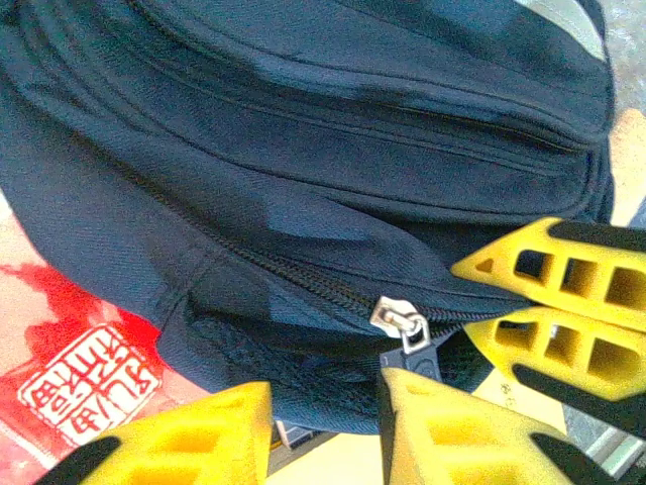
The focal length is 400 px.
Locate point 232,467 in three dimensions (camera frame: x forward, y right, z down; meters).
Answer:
(0.063, -0.014, 0.036)

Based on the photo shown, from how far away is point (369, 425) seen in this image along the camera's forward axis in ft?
0.37

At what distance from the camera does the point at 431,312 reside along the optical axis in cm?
11.1

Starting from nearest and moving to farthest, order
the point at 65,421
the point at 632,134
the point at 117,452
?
the point at 117,452 < the point at 65,421 < the point at 632,134

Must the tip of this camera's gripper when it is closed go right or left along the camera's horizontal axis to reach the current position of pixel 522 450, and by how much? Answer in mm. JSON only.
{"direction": "right", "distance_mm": 29}

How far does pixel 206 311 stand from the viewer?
111 millimetres

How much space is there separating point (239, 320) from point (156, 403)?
76 mm

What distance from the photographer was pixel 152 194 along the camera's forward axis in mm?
116

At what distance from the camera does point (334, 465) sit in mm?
184

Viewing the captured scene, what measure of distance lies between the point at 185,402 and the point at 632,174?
0.34 meters

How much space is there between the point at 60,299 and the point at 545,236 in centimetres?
16.6

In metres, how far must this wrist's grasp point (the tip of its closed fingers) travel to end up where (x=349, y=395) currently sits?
0.02

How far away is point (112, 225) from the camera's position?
114 mm

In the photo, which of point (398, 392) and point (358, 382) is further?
point (358, 382)

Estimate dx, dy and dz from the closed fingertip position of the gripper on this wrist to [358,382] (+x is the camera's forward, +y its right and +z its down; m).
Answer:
(0.023, 0.011, 0.006)

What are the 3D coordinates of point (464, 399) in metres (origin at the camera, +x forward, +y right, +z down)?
(0.075, 0.028, 0.030)

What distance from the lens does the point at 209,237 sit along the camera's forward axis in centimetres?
11.2

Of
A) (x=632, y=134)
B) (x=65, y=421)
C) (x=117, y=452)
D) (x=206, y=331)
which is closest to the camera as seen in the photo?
(x=117, y=452)

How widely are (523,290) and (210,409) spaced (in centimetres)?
9.6

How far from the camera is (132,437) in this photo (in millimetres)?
65

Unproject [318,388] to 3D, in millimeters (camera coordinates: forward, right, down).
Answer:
(111, 0, 41)

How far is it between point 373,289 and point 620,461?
0.35 m

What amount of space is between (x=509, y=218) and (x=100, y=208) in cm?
14.3

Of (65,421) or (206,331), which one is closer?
(206,331)

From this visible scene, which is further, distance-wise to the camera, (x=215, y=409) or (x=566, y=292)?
(x=566, y=292)

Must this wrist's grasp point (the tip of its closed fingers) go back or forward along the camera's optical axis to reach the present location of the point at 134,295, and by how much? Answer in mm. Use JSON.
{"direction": "forward", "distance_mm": 21}

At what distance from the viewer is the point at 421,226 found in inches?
5.69
